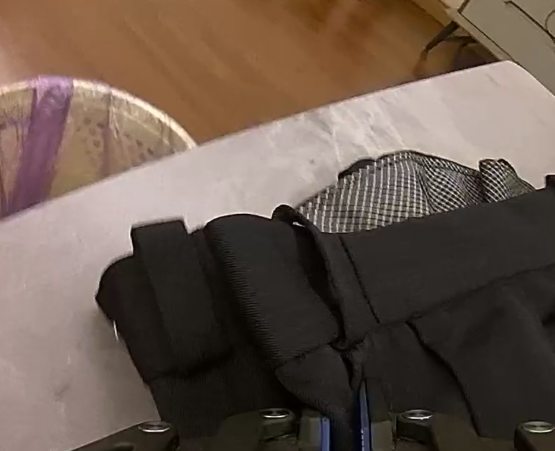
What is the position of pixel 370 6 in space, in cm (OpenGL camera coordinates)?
(27.8, 69.5, -161.3)

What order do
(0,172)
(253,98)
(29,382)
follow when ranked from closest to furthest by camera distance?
1. (29,382)
2. (0,172)
3. (253,98)

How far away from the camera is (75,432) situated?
13.8cm

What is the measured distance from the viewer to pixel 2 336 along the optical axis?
0.148m

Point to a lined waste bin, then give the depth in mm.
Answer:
[39, 150], 490 mm

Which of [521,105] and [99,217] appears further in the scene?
[521,105]

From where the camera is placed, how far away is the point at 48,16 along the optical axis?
97.2 cm

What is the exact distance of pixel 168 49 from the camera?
1.044 m

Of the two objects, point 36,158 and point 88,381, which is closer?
point 88,381

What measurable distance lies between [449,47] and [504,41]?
280mm

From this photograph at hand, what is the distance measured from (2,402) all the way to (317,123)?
204mm

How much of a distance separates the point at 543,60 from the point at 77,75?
117.3 cm

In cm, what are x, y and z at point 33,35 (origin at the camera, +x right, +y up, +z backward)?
(-46.7, 36.0, -92.0)

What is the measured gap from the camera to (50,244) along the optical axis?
177 mm

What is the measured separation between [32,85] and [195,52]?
0.664 metres

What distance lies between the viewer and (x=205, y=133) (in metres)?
0.930

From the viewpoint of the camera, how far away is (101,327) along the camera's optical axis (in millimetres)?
164

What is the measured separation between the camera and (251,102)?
1.033 meters
